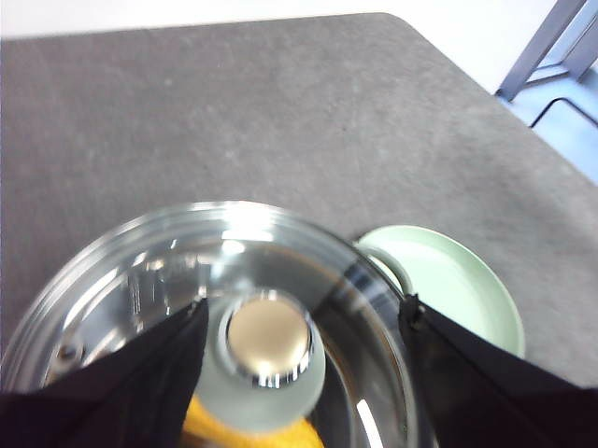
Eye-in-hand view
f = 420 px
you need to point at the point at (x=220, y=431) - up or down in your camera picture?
Down
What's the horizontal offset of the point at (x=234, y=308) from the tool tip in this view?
Left 3.5 centimeters
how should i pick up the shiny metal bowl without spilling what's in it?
grip it firmly by the rim and keep it level as you lift.
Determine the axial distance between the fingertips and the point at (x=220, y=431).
3.7 centimeters
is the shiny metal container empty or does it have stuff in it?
it has stuff in it.
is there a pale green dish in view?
yes, there's a pale green dish on the right.
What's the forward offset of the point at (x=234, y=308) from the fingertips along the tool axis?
6.4 centimeters
